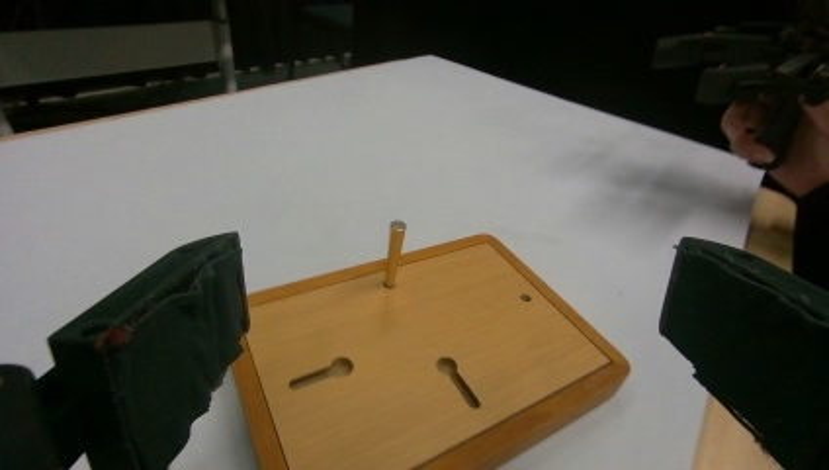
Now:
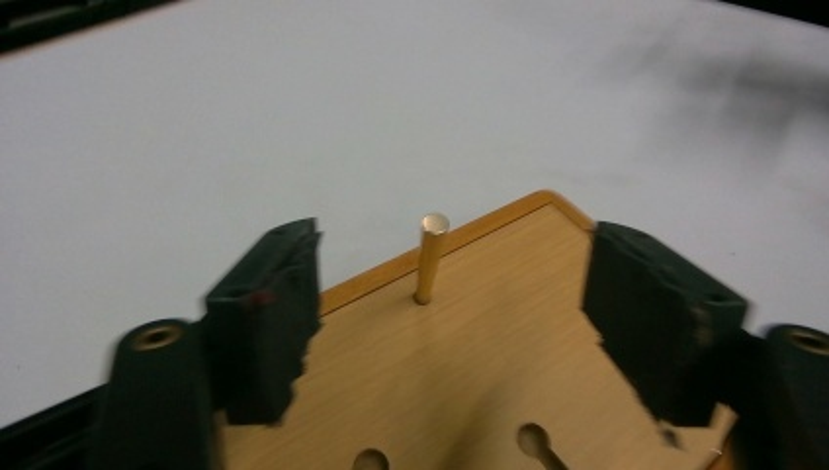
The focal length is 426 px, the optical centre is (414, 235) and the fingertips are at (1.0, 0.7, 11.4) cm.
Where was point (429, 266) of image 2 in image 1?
[394, 258]
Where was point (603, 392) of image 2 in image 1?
[499, 347]
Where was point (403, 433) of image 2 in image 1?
[364, 352]
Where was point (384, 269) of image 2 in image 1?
[367, 266]
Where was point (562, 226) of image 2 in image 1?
[492, 255]
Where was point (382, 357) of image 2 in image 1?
[357, 312]
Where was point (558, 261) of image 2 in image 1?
[485, 275]
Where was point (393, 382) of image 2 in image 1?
[362, 326]
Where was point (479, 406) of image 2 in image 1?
[416, 345]
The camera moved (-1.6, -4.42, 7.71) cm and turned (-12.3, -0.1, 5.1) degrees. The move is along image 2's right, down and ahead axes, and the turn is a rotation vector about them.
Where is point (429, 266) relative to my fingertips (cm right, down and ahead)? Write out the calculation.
Same point in image 1: (394, 258)
Lens distortion: small
Corrected for the turn = (394, 258) rotated by (12.3, 0.1, -5.1) degrees = (393, 168)
Parallax in y = 168 - 266 = -98 px
Pixels from centre = 168 - 235 = -67 px
Depth = (focal length * move down - pixels from centre * move ahead) / parallax = (426 * (-4.42) - (-67) * 7.71) / (-98) = (-1882.92 - (-516.57)) / (-98) = -1366.35 / (-98) = 13.9 cm
Right of the camera = (x - centre x) * depth / focal length = (429 - 414) * 13.9 / 426 = 0.5 cm
Down from the camera = (y - centre y) * depth / focal length = (266 - 235) * 13.9 / 426 = 1.0 cm
Offset = (right, down, depth) - fingertips = (0.5, 1.0, 13.9) - (1.0, 0.7, 11.4) = (-0.5, 0.3, 2.5) cm
Between the fingers? no
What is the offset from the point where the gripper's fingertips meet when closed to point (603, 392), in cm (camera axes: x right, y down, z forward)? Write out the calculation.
Same point in image 1: (499, 347)
Lens distortion: small
Corrected for the turn = (499, 347) rotated by (12.3, 0.1, -5.1) degrees = (503, 246)
Parallax in y = 246 - 392 = -146 px
Pixels from centre = 246 - 235 = 11 px
Depth = (focal length * move down - pixels from centre * move ahead) / parallax = (426 * (-4.42) - 11 * 7.71) / (-146) = (-1882.92 - 84.81) / (-146) = -1967.73 / (-146) = 13.5 cm
Right of the camera = (x - centre x) * depth / focal length = (603 - 414) * 13.5 / 426 = 6.0 cm
Down from the camera = (y - centre y) * depth / focal length = (392 - 235) * 13.5 / 426 = 5.0 cm
Offset = (right, down, depth) - fingertips = (6.0, 5.0, 13.5) - (1.0, 0.7, 11.4) = (5.0, 4.3, 2.1) cm
Between the fingers? no
